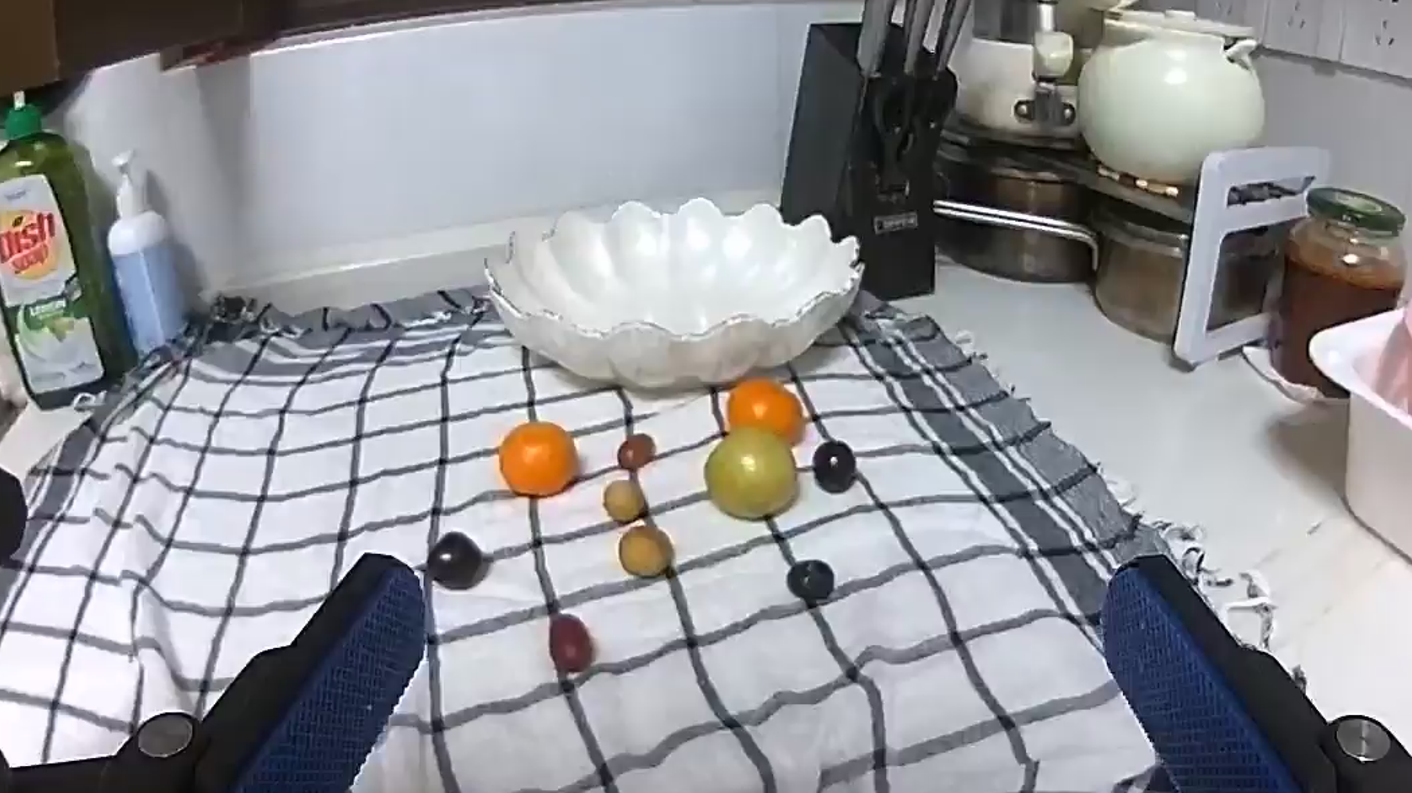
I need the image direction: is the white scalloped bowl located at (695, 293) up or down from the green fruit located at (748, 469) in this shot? up
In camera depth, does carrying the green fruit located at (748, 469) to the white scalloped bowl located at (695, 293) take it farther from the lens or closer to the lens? farther
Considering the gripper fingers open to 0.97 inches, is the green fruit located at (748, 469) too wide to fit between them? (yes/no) yes
